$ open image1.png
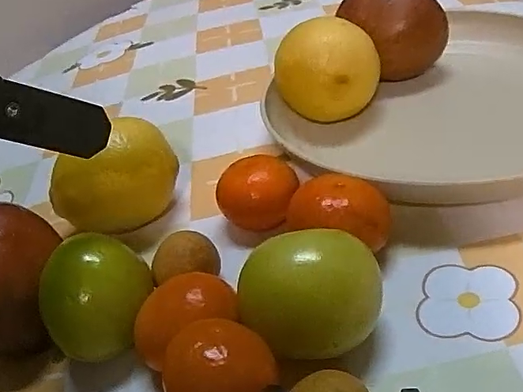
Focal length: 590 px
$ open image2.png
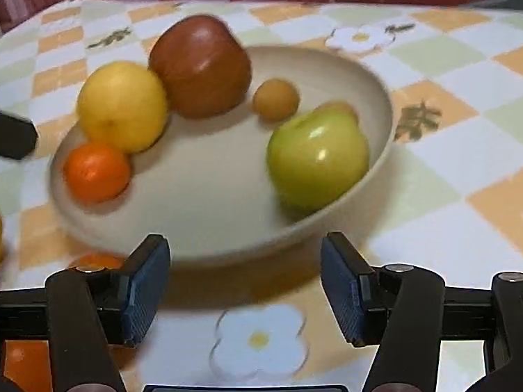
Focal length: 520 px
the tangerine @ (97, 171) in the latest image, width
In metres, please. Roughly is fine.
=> Approx. 0.04 m
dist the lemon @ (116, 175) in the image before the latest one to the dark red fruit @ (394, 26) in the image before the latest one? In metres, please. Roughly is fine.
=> Approx. 0.17 m
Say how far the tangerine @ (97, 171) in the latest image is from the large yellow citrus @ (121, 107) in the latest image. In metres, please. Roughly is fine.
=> Approx. 0.04 m
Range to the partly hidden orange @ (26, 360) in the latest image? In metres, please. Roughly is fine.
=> Approx. 0.17 m
